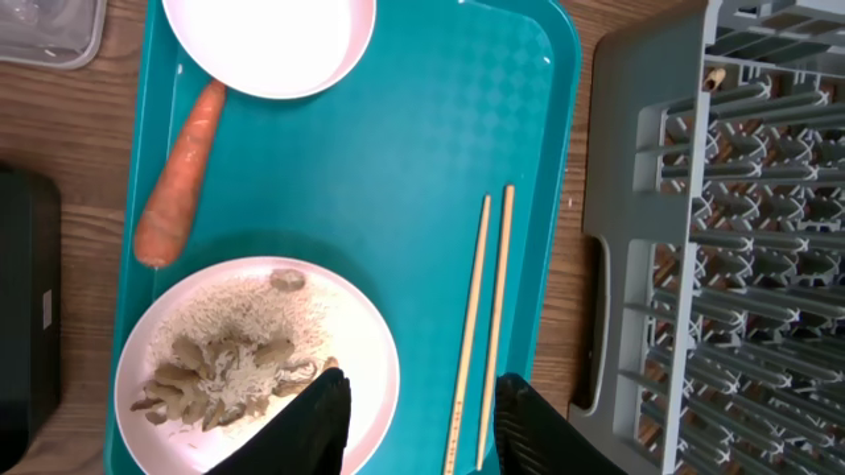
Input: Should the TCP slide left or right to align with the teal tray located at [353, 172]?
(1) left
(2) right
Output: (1) left
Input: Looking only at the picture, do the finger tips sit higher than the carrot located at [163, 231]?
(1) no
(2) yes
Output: (1) no
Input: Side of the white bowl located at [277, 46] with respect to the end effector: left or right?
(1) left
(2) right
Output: (1) left
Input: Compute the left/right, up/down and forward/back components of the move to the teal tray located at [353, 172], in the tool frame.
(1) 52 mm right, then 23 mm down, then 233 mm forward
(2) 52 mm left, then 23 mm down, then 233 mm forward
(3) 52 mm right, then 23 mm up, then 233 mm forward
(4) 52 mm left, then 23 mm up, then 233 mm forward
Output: (2) 52 mm left, then 23 mm down, then 233 mm forward
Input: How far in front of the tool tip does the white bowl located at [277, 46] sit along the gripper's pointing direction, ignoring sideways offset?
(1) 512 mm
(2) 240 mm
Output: (2) 240 mm
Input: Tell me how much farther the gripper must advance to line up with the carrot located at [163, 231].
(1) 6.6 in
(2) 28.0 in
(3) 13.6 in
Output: (1) 6.6 in
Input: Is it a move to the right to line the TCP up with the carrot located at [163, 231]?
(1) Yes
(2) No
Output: (2) No
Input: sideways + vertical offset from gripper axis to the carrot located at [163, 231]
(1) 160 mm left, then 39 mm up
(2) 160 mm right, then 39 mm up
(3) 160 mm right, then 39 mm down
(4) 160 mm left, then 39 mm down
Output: (4) 160 mm left, then 39 mm down
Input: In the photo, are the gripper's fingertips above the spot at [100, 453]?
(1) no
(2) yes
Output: (2) yes
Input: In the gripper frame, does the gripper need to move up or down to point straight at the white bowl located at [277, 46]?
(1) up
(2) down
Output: (1) up
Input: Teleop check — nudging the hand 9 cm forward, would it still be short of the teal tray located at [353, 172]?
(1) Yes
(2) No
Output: (1) Yes
